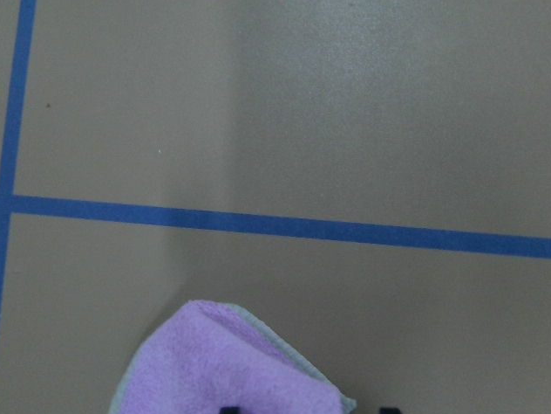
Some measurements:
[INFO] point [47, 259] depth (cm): 22.2
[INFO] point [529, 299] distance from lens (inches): 7.7
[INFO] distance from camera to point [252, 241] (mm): 211
